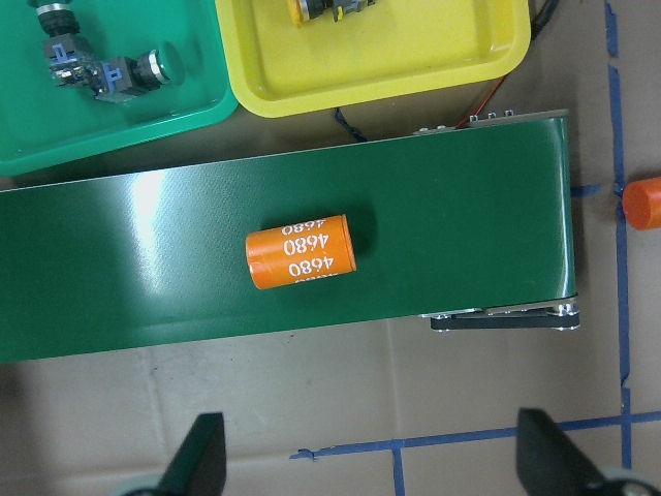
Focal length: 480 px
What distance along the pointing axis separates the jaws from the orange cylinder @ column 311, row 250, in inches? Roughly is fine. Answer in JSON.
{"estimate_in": 8}

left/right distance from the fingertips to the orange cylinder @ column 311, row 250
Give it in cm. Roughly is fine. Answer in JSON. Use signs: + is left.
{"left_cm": 3}

